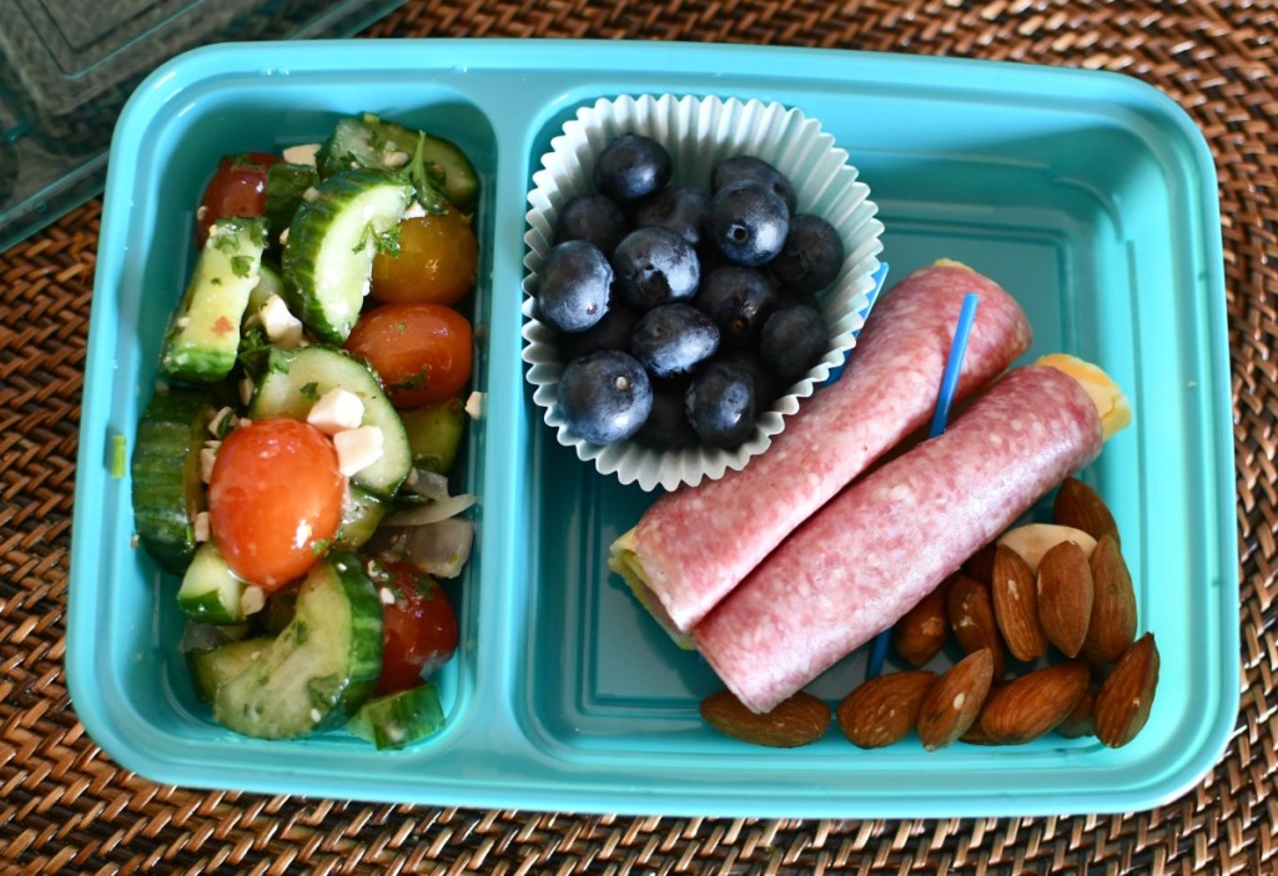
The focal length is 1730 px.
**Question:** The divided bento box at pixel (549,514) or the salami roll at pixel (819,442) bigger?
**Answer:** the divided bento box

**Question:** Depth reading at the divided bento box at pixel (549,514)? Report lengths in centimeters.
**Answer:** 34.4 centimeters

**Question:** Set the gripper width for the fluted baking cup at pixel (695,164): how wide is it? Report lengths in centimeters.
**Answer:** 6.9 centimeters

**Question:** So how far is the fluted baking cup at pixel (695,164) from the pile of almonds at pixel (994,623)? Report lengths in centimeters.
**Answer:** 10.8 centimeters

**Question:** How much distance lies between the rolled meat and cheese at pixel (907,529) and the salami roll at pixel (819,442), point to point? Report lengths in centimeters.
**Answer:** 2.3 centimeters

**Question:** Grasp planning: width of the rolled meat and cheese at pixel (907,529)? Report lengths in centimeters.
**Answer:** 2.4 centimeters

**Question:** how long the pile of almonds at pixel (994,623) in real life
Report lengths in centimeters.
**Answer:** 7.9 centimeters

